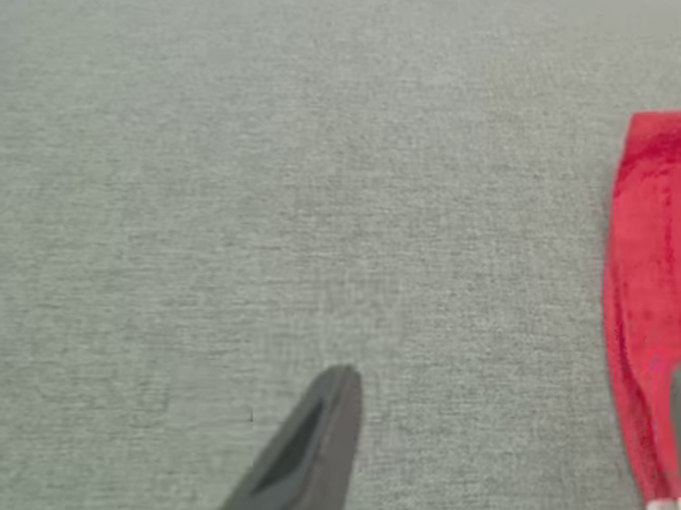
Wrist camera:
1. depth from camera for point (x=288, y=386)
18.9 centimeters
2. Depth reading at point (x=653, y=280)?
19.8 centimeters
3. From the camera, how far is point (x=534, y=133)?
26.7 centimeters
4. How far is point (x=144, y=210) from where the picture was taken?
24.1 centimeters
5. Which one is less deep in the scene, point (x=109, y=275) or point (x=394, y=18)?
point (x=109, y=275)
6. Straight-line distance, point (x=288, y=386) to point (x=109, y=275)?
6.3 centimeters
